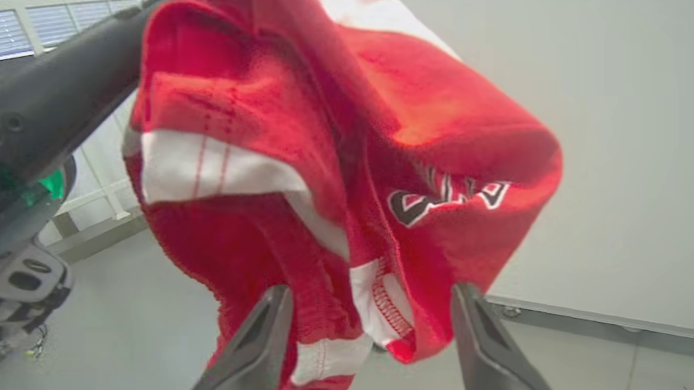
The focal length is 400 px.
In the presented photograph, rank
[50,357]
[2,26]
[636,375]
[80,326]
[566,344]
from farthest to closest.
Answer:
[2,26] > [80,326] > [50,357] > [566,344] > [636,375]

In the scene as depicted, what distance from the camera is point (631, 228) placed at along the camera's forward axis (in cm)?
63.3

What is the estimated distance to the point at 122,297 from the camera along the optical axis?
1.484m

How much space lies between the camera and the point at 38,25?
2187 mm

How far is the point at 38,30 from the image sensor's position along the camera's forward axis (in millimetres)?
2187

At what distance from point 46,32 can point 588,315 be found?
2739 mm

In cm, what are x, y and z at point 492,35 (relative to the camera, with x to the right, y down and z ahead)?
(23.4, -25.2, 66.3)

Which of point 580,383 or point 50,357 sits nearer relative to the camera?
point 580,383

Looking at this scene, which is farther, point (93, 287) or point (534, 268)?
point (93, 287)

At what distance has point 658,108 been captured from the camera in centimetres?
56.1

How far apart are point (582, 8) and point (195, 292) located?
1.329m

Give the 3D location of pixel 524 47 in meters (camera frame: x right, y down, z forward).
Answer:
(0.278, -0.228, 0.640)

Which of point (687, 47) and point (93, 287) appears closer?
point (687, 47)

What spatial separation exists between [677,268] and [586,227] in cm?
15.8

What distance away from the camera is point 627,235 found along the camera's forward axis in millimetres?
641

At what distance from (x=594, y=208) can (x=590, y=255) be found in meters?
0.093

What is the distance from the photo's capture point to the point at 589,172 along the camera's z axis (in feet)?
2.116

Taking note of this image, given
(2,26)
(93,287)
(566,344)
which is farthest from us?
(2,26)

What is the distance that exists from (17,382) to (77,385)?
25.5 centimetres

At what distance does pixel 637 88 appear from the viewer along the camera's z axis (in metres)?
0.569

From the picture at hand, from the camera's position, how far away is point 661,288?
634 mm

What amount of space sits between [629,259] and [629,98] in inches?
10.84

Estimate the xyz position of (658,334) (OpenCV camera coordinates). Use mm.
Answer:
(641, 281, 727)
